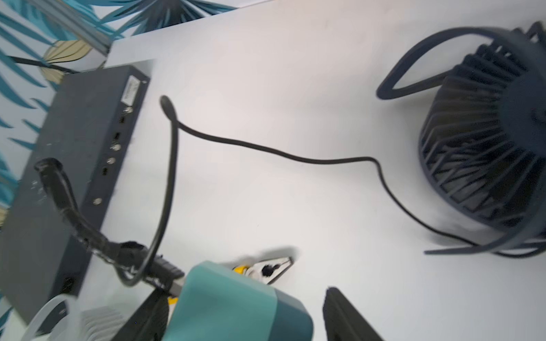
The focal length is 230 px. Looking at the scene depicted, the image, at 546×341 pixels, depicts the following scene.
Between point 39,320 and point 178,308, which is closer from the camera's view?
point 178,308

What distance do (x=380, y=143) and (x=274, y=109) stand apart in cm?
13.2

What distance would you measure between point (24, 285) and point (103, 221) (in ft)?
0.533

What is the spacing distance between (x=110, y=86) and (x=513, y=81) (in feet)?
1.728

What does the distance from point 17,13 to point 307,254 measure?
2.383 ft

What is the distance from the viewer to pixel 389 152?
247mm

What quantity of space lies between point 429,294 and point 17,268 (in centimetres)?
62.5

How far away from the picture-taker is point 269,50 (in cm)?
33.9

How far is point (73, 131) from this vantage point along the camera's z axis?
41.8cm

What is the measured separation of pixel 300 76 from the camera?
1.010 feet

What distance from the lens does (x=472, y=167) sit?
0.181 meters

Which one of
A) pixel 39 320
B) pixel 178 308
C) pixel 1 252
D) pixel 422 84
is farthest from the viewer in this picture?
pixel 1 252

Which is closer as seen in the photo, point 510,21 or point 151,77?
point 510,21

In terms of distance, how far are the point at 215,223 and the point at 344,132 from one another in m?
0.188

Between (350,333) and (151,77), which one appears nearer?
(350,333)

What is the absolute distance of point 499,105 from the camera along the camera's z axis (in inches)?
6.68

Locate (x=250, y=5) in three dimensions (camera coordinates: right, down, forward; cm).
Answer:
(-4.0, -26.1, 38.8)

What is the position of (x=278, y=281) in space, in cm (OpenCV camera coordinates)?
(0.4, 11.1, 25.1)

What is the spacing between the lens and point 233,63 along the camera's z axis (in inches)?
14.19

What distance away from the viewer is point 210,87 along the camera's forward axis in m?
0.366

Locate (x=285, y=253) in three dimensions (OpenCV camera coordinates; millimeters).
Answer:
(12, 84, 256)

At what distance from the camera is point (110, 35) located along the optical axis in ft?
1.787

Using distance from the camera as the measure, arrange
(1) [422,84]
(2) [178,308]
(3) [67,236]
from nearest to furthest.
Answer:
(2) [178,308], (1) [422,84], (3) [67,236]
